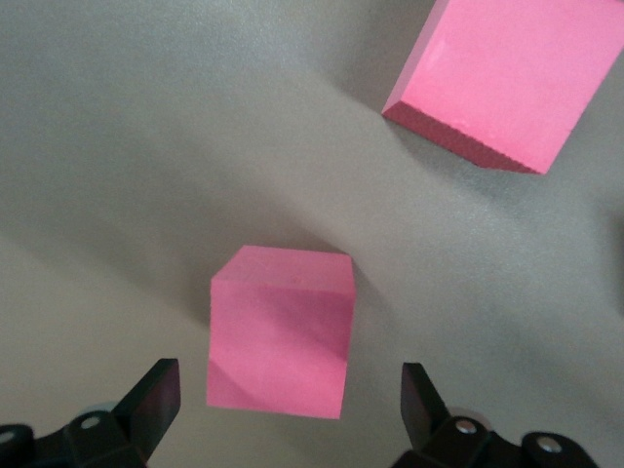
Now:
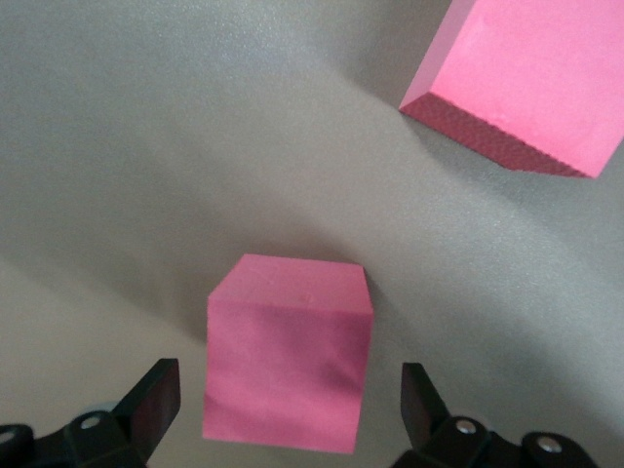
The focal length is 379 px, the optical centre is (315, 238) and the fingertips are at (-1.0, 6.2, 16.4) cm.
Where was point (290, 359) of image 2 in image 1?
[283, 334]
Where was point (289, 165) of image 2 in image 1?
[283, 164]
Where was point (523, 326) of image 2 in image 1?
[497, 310]
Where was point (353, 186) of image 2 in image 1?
[341, 183]
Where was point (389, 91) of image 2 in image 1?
[373, 97]
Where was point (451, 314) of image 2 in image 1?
[432, 299]
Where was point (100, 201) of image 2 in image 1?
[112, 197]
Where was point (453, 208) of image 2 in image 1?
[432, 202]
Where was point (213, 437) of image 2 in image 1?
[216, 404]
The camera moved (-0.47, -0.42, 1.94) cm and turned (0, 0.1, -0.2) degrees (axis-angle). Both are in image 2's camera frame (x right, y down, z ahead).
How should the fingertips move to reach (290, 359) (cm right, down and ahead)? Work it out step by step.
Same point in image 1: (283, 334)
Lens distortion: small
Corrected for the turn = (283, 334) rotated by (0, -0.1, 0.2) degrees = (282, 334)
Shift in y = 334 - 359 = -25 px
Pixels from centre = 334 - 238 = 96 px
Depth = (focal length · move down - pixels from centre · move ahead) / shift = (379 · (-0.42) - 96 · 1.94) / (-25) = (-159.18 - 186.24) / (-25) = -345.42 / (-25) = 13.8 cm
Right of the camera = (x - centre x) · depth / focal length = (290 - 315) · 13.8 / 379 = -0.9 cm
Down from the camera = (y - centre y) · depth / focal length = (359 - 238) · 13.8 / 379 = 4.4 cm
Offset = (right, down, depth) - fingertips = (-0.9, 4.4, 13.8) - (-1.0, 6.2, 16.4) = (0.1, -1.8, -2.6) cm
Between the fingers? no
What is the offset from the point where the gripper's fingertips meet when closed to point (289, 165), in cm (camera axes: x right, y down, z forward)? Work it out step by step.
Same point in image 1: (283, 164)
Lens distortion: small
Corrected for the turn = (283, 164) rotated by (0, -0.1, 0.2) degrees = (283, 164)
Shift in x = 283 - 289 = -6 px, too small to triangulate
Depth by eye ≈ 17.9 cm
Right of the camera = (x - centre x) · depth / focal length = (289 - 315) · 17.9 / 379 = -1.2 cm
Down from the camera = (y - centre y) · depth / focal length = (165 - 238) · 17.9 / 379 = -3.4 cm
Offset = (right, down, depth) - fingertips = (-1.2, -3.4, 17.9) - (-1.0, 6.2, 16.4) = (-0.2, -9.6, 1.5) cm
Between the fingers? no
